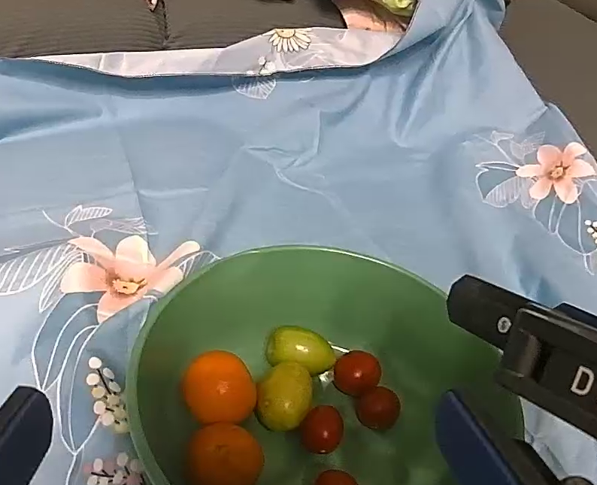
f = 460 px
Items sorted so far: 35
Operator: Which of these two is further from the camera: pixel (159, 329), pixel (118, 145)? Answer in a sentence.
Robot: It's pixel (118, 145).
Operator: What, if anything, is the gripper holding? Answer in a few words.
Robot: Nothing
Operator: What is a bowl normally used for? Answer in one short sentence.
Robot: A bowl is normally used to hold food or other small items.
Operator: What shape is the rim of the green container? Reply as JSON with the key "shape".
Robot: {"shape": "round"}
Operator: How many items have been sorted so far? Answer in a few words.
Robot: 35 items
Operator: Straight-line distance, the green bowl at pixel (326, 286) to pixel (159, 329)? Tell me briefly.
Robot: Just about 121 millimetres.
